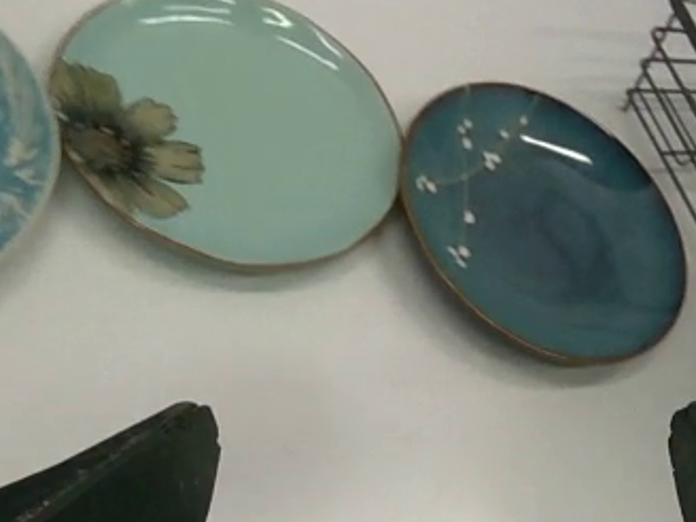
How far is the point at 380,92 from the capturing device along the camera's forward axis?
1.757 feet

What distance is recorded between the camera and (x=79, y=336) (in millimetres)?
409

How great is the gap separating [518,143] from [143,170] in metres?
0.251

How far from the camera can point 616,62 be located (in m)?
0.683

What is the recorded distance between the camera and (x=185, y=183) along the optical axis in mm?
468

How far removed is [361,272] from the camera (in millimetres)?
482

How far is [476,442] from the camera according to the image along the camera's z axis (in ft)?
1.468

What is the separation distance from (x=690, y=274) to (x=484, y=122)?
0.188 m

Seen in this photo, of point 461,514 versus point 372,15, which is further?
point 372,15

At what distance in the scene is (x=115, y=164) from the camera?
1.491 feet

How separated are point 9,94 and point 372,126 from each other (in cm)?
19.8

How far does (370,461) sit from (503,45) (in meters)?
0.362

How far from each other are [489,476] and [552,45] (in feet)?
1.237

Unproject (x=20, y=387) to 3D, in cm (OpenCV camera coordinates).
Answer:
(-14.3, 5.7, 38.8)

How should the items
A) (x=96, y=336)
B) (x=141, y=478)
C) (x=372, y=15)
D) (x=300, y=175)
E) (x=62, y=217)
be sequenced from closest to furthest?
(x=141, y=478) < (x=96, y=336) < (x=62, y=217) < (x=300, y=175) < (x=372, y=15)

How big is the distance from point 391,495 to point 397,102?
0.886ft

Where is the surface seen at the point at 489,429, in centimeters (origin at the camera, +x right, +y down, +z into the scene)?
(7.9, 9.4, 45.4)

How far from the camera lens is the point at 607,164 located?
0.580 m

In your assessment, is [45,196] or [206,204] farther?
[206,204]

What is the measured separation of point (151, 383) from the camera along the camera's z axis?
408 mm

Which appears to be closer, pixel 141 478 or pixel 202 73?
pixel 141 478

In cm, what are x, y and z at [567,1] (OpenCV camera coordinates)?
(18.8, -22.2, 70.6)

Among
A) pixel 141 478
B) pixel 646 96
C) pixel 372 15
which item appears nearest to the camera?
pixel 141 478
